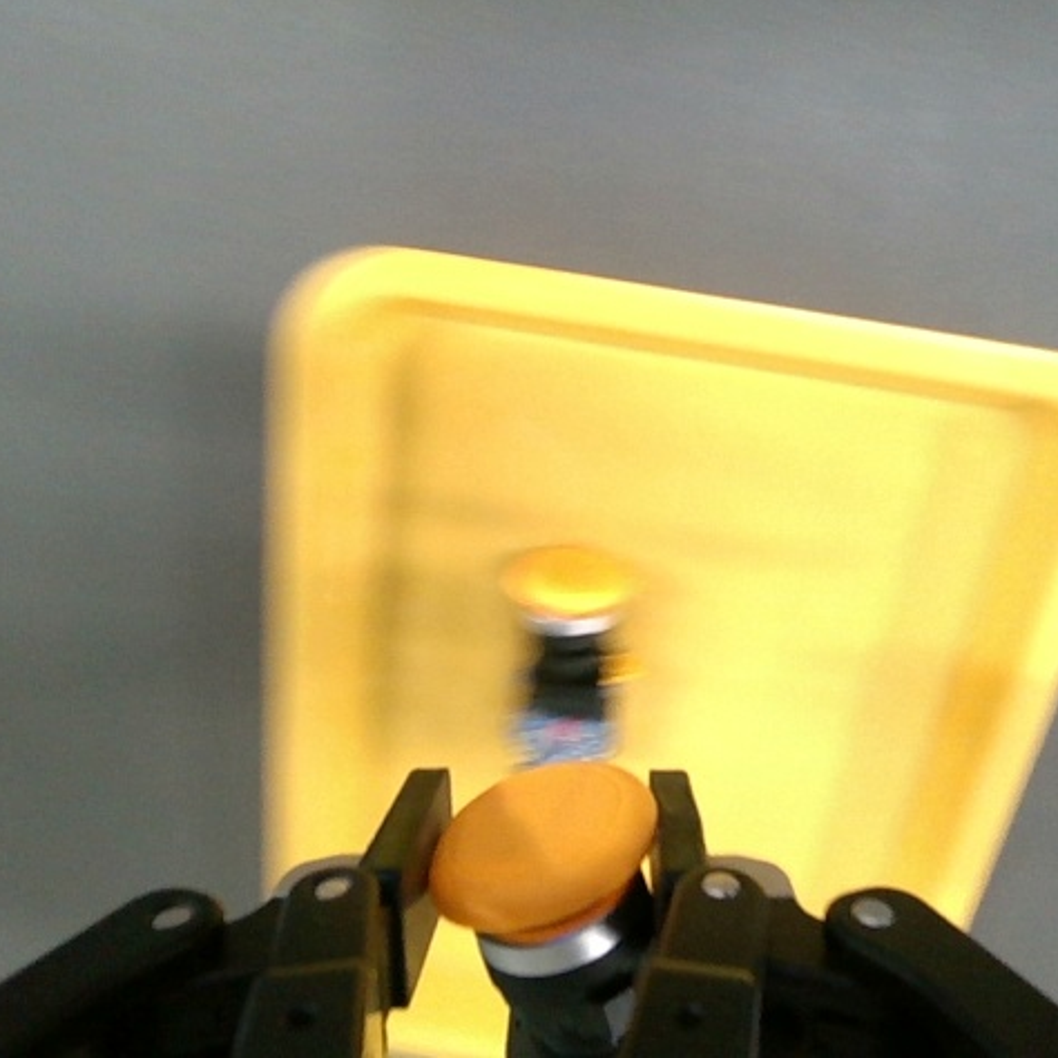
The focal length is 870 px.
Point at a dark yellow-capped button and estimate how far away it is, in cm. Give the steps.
Position in the image: (539, 858)
Opposite edges: (433, 899), (654, 803)
Apparent span = √((654 − 433)² + (899 − 803)²) = 241 px
True span ≈ 3.8 cm
Distance from the camera = focal length × true span / apparent span = 870 × 3.8 / 241 = 13.7 cm
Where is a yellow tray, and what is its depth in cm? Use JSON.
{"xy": [864, 516], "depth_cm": 30.2}
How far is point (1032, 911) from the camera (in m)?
0.358
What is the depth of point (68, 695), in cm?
35.5
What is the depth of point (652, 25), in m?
0.256
